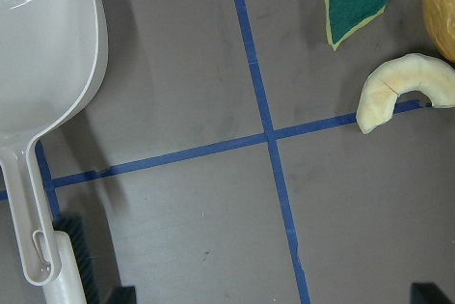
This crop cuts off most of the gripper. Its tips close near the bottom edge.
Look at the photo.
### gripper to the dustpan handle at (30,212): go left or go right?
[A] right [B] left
B

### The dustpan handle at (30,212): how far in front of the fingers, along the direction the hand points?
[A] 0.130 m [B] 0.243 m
B

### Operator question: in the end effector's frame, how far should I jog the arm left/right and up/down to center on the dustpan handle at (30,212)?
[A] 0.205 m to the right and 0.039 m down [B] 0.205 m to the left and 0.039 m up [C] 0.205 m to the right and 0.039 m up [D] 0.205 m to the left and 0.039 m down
D

